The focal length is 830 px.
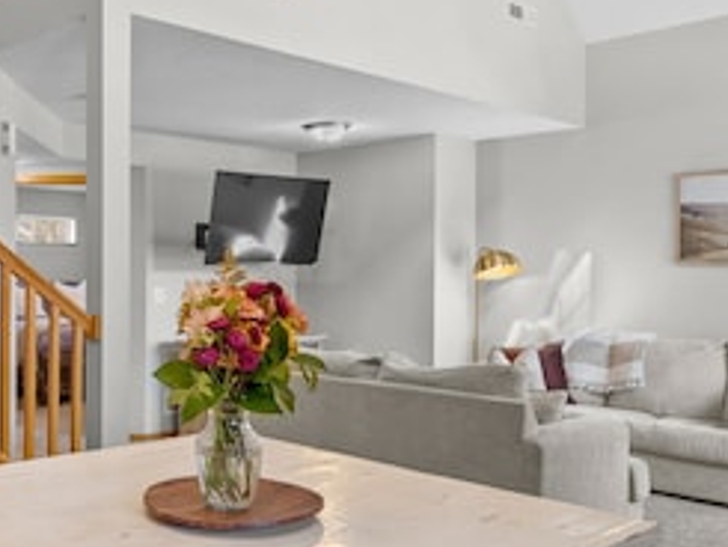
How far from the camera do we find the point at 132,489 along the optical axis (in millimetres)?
1489

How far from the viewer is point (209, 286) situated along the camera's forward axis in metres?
1.35

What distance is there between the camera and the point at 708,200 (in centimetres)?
613

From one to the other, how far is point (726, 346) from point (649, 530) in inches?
179

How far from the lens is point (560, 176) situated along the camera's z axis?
673cm

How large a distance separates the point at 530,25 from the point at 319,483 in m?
4.87

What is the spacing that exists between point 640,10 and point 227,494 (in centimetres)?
568

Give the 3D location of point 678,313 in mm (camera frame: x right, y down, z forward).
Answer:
(1922, 270, 6219)

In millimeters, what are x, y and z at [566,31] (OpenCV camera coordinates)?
(1278, -1676, 6392)

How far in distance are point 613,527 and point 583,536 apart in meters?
0.08

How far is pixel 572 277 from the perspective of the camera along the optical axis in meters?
6.62

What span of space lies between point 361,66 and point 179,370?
3.27 meters

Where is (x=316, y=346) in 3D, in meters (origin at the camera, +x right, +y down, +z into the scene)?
(-0.43, 0.58, 6.66)

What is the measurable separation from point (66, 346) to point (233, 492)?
15.7 feet

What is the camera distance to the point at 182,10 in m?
3.34

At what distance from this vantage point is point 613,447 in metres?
3.99

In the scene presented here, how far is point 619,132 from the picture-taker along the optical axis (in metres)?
6.49

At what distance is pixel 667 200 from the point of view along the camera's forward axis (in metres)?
6.29
